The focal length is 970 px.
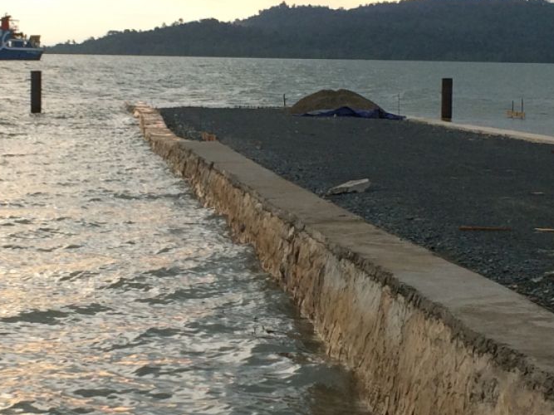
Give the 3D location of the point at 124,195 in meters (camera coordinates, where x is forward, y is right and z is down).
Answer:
(13.37, -2.11, -0.17)

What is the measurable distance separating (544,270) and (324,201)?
120 inches

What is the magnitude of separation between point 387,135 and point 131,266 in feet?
35.8

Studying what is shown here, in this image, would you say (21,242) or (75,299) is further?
(21,242)

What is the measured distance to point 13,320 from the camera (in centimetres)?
687

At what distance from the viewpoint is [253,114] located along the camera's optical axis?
26791 mm

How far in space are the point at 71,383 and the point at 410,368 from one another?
6.54 feet

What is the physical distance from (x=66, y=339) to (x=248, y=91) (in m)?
58.1

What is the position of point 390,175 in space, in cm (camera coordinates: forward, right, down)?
(1180, 139, -39)

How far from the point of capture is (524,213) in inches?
341

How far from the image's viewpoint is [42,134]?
25.5 m

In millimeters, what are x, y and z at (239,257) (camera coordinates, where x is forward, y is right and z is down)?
(9256, -356, 478)

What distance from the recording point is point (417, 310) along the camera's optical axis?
493 cm

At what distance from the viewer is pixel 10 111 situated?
3634cm

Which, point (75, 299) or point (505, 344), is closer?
point (505, 344)

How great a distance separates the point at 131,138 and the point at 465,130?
8321 mm

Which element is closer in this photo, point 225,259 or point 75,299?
point 75,299

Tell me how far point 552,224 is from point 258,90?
195 ft

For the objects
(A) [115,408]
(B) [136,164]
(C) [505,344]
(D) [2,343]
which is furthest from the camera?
(B) [136,164]

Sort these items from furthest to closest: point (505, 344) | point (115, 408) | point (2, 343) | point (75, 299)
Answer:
1. point (75, 299)
2. point (2, 343)
3. point (115, 408)
4. point (505, 344)

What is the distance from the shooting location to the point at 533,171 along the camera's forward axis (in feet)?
40.5

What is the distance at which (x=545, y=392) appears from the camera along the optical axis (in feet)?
11.8

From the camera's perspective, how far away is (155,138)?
1948cm
